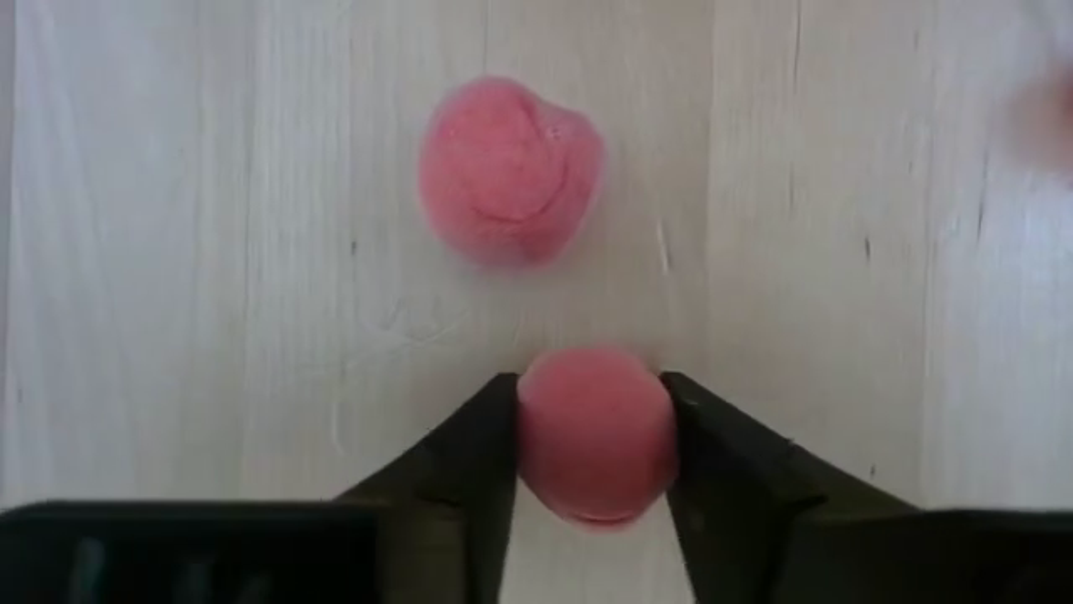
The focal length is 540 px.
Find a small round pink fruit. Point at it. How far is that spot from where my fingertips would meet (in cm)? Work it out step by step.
Where the fingertips would meet: at (591, 403), depth ≈ 11.0 cm
Small round pink fruit: at (512, 150), depth ≈ 8.3 cm
Forward = object depth - fingertip depth = 8.3 - 11.0 = -2.7 cm
Right of the fingertips ≈ -1.5 cm
Down from the fingertips ≈ -4.3 cm
Distance = sqrt(forward^2 + right^2 + down^2) = sqrt((-2.7)^2 + (-1.5)^2 + (-4.3)^2) = 5.3 cm
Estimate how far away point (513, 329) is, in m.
0.108
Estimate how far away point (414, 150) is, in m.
0.108
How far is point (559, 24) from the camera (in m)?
0.109
